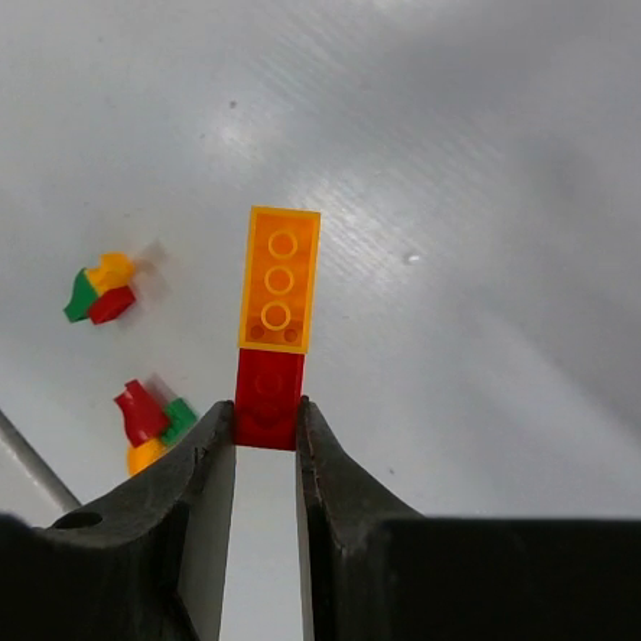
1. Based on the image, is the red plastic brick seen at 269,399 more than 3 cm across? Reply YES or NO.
NO.
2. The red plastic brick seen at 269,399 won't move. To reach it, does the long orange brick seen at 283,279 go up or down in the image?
Down.
